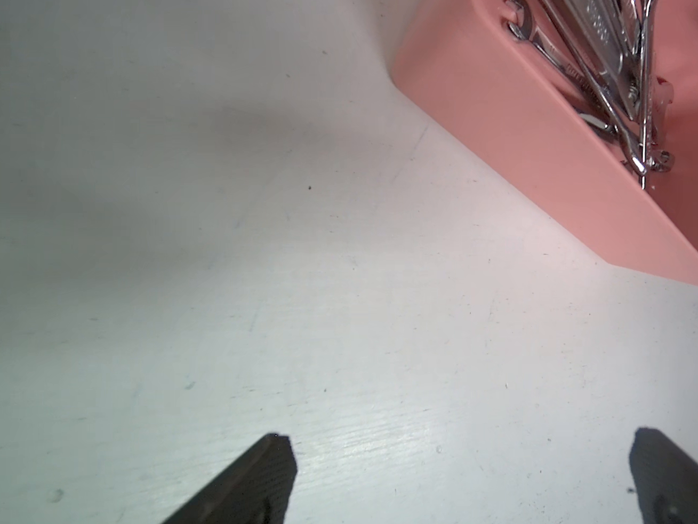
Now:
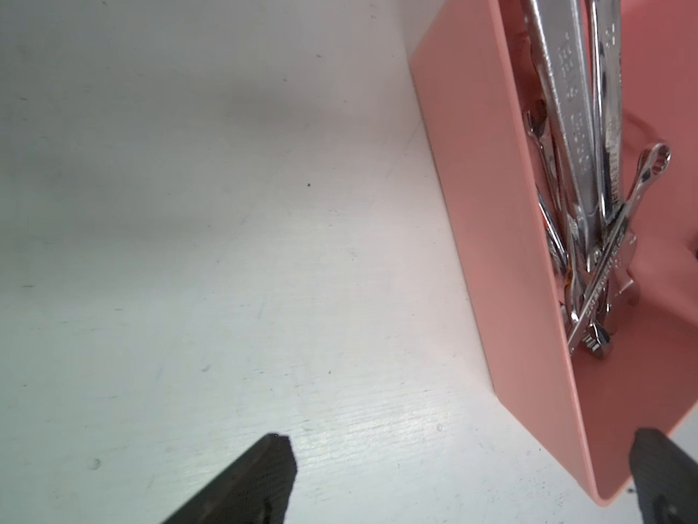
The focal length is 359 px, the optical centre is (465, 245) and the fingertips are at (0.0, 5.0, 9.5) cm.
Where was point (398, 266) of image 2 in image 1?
[401, 276]
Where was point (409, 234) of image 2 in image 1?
[413, 244]
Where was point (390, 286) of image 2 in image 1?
[392, 298]
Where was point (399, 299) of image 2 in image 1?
[400, 311]
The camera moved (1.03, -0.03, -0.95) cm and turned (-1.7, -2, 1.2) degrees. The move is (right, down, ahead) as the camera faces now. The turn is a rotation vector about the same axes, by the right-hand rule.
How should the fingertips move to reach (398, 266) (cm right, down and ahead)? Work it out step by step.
Same point in image 1: (401, 276)
Lens distortion: small
Without the rotation = (401, 276) rotated by (1.7, 2, -1.2) degrees = (415, 266)
Shift in x = 415 − 398 = 17 px
Pixels from centre = 415 − 465 = -50 px
Depth = (focal length × move right − pixels from centre × move ahead) ÷ shift = (359 × 1.03 − (-50) × (-0.95)) ÷ 17 = (369.77 − 47.5) ÷ 17 = 322.27 ÷ 17 = 19.0 cm
Right of the camera = (x − centre x) × depth ÷ focal length = (398 − 465) × 19.0 ÷ 359 = -3.5 cm
Down from the camera = (y − centre y) × depth ÷ focal length = (266 − 245) × 19.0 ÷ 359 = 1.1 cm
From the fingertips = (right, down, depth) − fingertips = (-3.5, 1.1, 19.0) − (0.0, 5.0, 9.5) = (-3.5, -3.9, 9.5) cm
Between the fingers? no
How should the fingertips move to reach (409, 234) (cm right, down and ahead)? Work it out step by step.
Same point in image 1: (413, 244)
Lens distortion: small
Without the rotation = (413, 244) rotated by (1.7, 2, -1.2) degrees = (426, 234)
Shift in x = 426 − 409 = 17 px
Pixels from centre = 426 − 465 = -39 px
Depth = (focal length × move right − pixels from centre × move ahead) ÷ shift = (359 × 1.03 − (-39) × (-0.95)) ÷ 17 = (369.77 − 37.05) ÷ 17 = 332.72 ÷ 17 = 19.6 cm
Right of the camera = (x − centre x) × depth ÷ focal length = (409 − 465) × 19.6 ÷ 359 = -3.1 cm
Down from the camera = (y − centre y) × depth ÷ focal length = (234 − 245) × 19.6 ÷ 359 = -0.6 cm
From the fingertips = (right, down, depth) − fingertips = (-3.1, -0.6, 19.6) − (0.0, 5.0, 9.5) = (-3.1, -5.6, 10.1) cm
Between the fingers? no
